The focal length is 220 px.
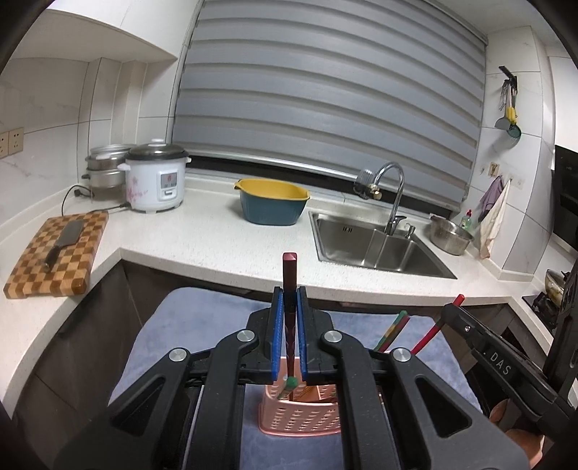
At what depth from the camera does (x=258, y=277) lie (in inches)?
19.99

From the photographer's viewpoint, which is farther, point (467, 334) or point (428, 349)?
point (428, 349)

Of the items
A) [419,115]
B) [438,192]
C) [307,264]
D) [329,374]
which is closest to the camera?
[329,374]

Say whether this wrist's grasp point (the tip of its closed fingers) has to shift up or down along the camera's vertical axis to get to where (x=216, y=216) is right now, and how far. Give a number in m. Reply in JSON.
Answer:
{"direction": "up", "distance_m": 0.099}

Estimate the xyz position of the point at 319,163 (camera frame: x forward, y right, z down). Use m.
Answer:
(1.000, 0.139, -0.332)

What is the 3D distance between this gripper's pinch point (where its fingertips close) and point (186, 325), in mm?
366

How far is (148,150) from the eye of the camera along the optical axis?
59.5 cm

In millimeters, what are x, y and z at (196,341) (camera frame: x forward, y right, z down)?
(364, -177, 203)

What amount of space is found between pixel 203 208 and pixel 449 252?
1138 mm

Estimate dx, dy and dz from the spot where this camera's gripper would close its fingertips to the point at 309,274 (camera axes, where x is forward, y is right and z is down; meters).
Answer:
(0.423, 0.051, 0.066)

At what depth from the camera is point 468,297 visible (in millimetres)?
562

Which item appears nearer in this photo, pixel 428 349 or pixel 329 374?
pixel 329 374

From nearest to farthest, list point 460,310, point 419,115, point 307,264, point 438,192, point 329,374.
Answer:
1. point 329,374
2. point 460,310
3. point 307,264
4. point 419,115
5. point 438,192

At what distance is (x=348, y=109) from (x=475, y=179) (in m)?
0.876

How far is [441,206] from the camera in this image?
1.103 metres

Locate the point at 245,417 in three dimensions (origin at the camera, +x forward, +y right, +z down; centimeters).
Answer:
(24.8, -6.6, 27.6)

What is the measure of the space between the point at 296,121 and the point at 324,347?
100.5cm

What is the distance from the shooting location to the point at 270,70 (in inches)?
31.52

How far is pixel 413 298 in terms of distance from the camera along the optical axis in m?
0.544

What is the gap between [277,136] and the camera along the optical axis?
942mm

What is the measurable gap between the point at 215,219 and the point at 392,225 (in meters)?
0.756

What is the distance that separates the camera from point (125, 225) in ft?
1.882

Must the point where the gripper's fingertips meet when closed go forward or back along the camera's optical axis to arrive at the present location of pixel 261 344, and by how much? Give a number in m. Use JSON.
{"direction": "back", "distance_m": 0.056}

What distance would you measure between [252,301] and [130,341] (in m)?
0.487

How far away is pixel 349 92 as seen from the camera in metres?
0.844

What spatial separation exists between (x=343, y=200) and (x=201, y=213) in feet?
2.146

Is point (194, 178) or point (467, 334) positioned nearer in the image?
point (467, 334)
